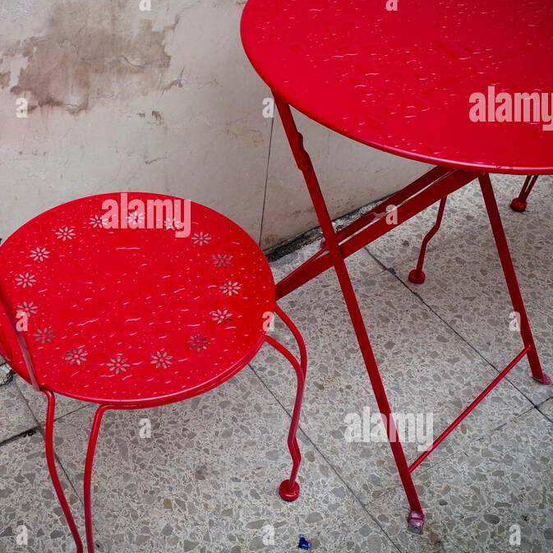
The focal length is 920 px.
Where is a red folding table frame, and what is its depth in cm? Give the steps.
Location: (375, 231)
Endpoints: (275, 94), (423, 526)
Apparent size = √((423 − 275)² + (526 − 94)²) = 457 px
True size ≈ 65.7 cm
Depth = focal length × true size ÷ apparent size = 920 × 65.7 ÷ 457 = 132.3 cm
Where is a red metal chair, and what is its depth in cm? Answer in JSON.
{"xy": [96, 288], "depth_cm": 121.0}
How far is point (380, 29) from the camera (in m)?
1.259
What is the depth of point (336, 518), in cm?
138.2
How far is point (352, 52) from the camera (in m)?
1.217
